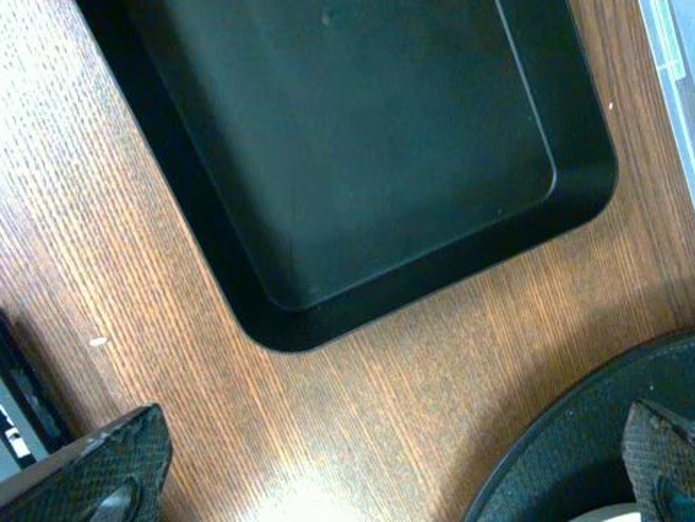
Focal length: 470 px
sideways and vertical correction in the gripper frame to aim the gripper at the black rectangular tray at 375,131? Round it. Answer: Go 1 centimetre left and 3 centimetres up.
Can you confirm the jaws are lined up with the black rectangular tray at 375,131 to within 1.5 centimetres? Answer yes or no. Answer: no
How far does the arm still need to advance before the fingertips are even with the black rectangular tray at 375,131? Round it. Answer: The black rectangular tray at 375,131: 17 centimetres.
